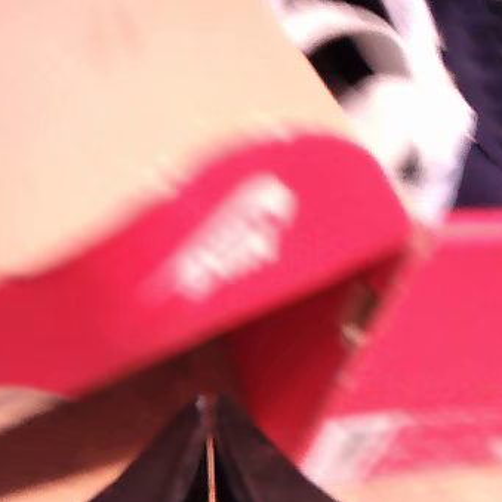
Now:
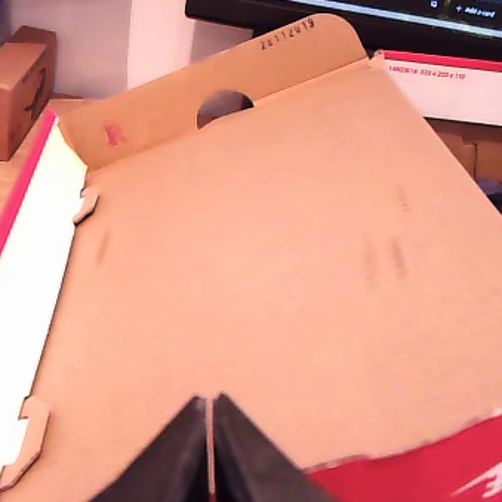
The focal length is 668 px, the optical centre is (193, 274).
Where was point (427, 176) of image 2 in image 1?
out of view
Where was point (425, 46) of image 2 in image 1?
out of view
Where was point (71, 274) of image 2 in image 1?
out of view
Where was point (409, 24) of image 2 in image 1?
out of view
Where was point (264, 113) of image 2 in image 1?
out of view
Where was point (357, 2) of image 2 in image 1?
out of view
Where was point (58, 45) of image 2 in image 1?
out of view
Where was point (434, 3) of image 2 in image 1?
out of view
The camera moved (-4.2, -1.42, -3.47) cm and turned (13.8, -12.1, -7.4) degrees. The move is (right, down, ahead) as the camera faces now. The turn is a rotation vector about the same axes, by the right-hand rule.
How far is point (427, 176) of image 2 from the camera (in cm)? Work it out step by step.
Match in image 1: out of view, so can't triangulate
Depth ≈ 27.6 cm
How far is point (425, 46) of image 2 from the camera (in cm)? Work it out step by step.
Match in image 1: out of view, so can't triangulate
Depth ≈ 45.5 cm
